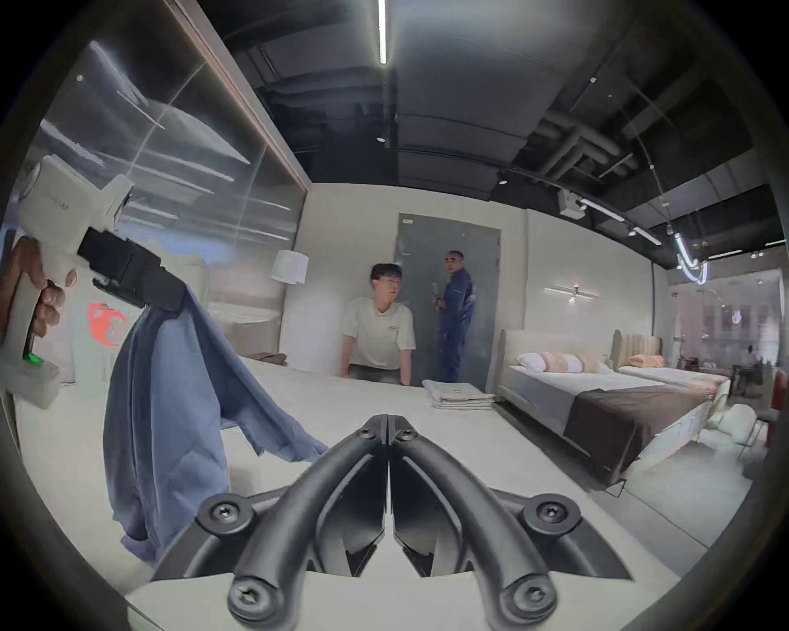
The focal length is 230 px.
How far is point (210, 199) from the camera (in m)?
1.274
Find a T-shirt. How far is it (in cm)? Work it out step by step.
Position in the image: (384, 334)
Edges: (343, 327), (414, 340)
Size in the image = √((414 − 343)² + (340 − 327)²) = 72 px
True size ≈ 47.2 cm
Distance from the camera = focal length × true size ÷ size in the image = 230 × 47.2 ÷ 72 = 150.8 cm
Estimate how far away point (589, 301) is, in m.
2.853
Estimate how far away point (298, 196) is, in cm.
276.6
